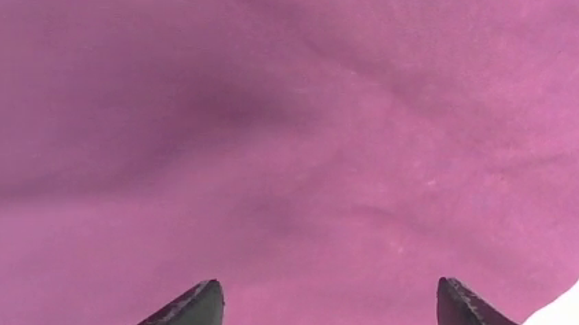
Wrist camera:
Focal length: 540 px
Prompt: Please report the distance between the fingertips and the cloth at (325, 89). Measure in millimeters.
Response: Roughly 74 millimeters.

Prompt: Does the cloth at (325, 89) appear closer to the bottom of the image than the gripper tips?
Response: No.

